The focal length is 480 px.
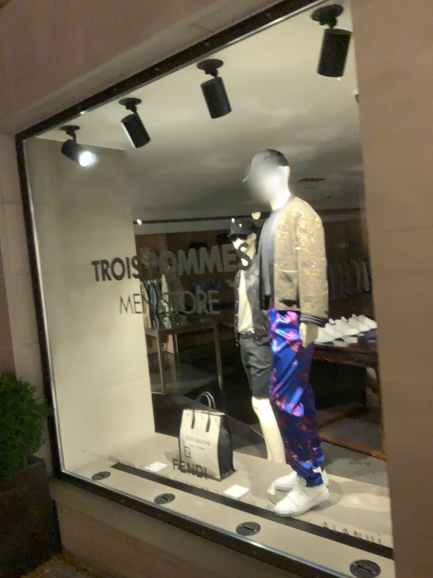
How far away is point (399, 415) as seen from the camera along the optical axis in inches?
58.2

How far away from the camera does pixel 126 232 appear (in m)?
3.87

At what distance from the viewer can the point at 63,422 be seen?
132 inches

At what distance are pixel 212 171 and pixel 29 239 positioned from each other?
2.28m

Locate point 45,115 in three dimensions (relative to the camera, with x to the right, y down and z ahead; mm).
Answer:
(-963, -946, 2734)

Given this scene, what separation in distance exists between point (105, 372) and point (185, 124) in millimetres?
1872

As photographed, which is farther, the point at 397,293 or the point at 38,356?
the point at 38,356

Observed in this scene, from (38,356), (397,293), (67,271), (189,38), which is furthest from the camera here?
(67,271)

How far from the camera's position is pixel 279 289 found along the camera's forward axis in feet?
8.21

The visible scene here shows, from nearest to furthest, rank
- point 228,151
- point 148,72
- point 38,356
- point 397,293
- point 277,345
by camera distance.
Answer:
1. point 397,293
2. point 148,72
3. point 277,345
4. point 38,356
5. point 228,151

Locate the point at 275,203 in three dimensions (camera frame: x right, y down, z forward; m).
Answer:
(0.32, -0.42, 2.56)

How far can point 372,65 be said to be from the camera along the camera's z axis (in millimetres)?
1426

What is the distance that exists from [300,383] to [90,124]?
6.54ft

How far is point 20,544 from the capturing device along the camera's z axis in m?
2.72

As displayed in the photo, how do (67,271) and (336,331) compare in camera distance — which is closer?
(67,271)

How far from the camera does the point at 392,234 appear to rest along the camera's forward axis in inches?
56.1

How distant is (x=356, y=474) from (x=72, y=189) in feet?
8.72

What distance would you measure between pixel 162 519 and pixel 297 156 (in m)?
3.44

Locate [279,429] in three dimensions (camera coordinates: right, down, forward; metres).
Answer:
(0.34, 0.78, 2.58)

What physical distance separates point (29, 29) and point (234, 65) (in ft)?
3.80

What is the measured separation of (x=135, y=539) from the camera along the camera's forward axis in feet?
7.99

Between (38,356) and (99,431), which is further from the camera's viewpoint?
(99,431)

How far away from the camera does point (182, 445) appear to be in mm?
3205
